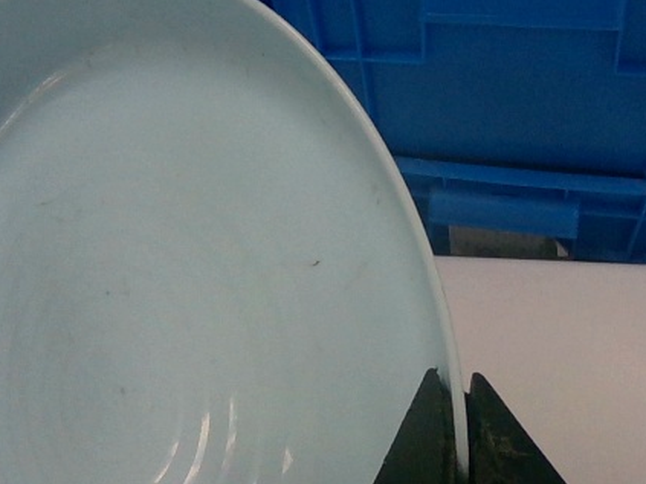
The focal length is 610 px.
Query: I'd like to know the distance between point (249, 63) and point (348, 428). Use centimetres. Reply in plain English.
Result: Measured point to point, point (249, 63) and point (348, 428) are 7.1 centimetres apart.
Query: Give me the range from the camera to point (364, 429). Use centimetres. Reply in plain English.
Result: The camera sees point (364, 429) at a depth of 10.8 centimetres.
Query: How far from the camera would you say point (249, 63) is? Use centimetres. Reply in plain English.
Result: The camera sees point (249, 63) at a depth of 12.0 centimetres.
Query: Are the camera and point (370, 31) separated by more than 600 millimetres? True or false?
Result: False
